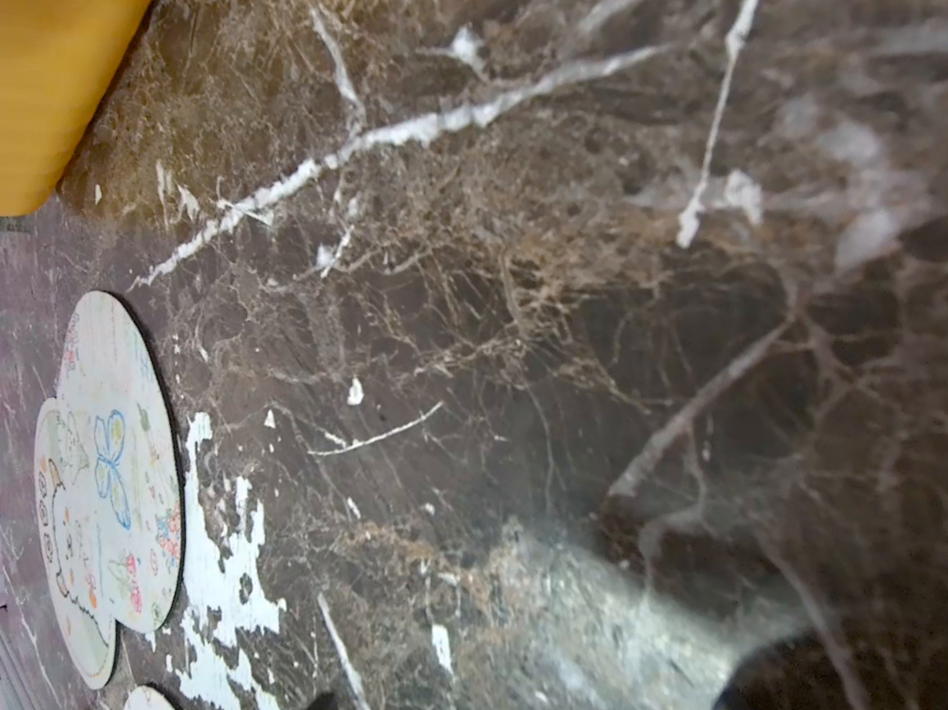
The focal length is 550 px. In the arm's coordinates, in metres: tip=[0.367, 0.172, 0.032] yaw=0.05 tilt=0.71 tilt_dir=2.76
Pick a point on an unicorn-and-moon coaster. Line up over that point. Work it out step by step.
Unicorn-and-moon coaster: pixel (108, 500)
Where the gripper would land: (593, 598)
Offset right in the picture ≈ -0.303 m
Offset up in the picture ≈ -0.065 m, after correcting for the viewing angle (in raw pixels, the point is above the landing spot)
Picture right, in the arm's axes = (cos(yaw), sin(yaw)) = (cos(0.05), sin(0.05)) = (0.999, 0.050)
Picture up, in the arm's axes = (-sin(yaw), cos(yaw)) = (-0.050, 0.999)
Move = offset right · picture right + offset up · picture up = -0.303 · (0.999, 0.050) + (-0.065) · (-0.050, 0.999) = (-0.299, -0.080) m
Target = tip + move = (0.367, 0.172) + (-0.299, -0.080) = (0.068, 0.092) m
Length of the move = √((-0.299)² + (-0.080)²) = 0.310 m
Lined up before moving (within 0.02 m)? 0.310 ≥ 0.02, so no
